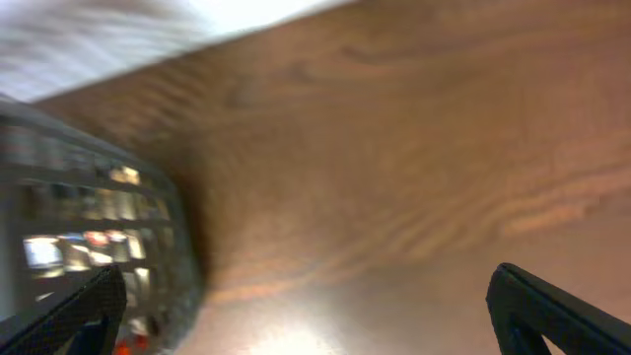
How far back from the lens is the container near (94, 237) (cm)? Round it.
Depth: 24 cm.
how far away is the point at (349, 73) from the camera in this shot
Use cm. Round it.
The camera is 43 cm from the point at (349, 73).
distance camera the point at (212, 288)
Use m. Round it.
I'd estimate 0.42 m.
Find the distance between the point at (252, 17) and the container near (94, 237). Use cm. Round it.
Approximately 33 cm.
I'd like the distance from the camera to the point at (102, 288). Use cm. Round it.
About 8 cm.
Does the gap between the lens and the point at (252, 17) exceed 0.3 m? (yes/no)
Yes.
